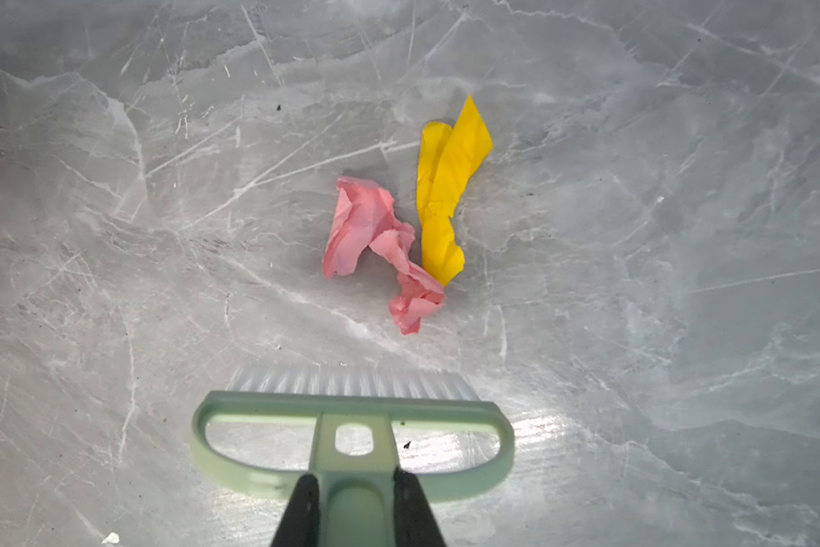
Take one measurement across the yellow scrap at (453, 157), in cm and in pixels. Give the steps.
Actual size ≈ 9.1 cm
Edges: (426, 270), (468, 96)
Apparent size = √((468 − 426)² + (270 − 96)²) = 179 px
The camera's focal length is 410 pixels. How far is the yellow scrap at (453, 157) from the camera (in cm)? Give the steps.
Depth = focal length × actual size / apparent size = 410 × 9.1 / 179 = 20.8 cm
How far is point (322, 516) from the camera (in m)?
0.079
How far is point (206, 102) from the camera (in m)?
0.248
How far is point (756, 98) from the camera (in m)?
0.199
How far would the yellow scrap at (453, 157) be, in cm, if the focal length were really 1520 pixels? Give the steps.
Depth = focal length × actual size / apparent size = 1520 × 9.1 / 179 = 77.3 cm
